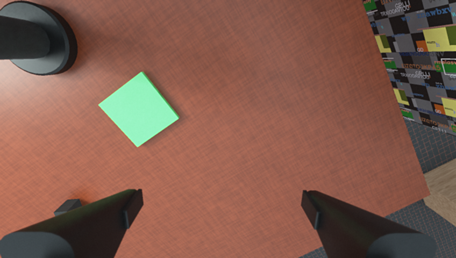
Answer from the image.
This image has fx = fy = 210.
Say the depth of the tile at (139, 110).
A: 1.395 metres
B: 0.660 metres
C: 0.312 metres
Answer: C
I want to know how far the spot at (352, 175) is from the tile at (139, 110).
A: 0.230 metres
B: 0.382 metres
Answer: B
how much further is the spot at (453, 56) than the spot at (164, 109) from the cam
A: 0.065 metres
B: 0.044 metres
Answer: A
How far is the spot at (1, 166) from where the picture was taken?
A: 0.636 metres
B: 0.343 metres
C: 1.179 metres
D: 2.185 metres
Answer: B
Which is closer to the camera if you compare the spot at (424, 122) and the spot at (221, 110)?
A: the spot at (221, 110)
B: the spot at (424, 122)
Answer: A
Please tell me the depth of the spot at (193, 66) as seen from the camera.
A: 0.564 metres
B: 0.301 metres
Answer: B
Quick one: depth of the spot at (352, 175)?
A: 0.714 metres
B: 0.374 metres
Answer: B
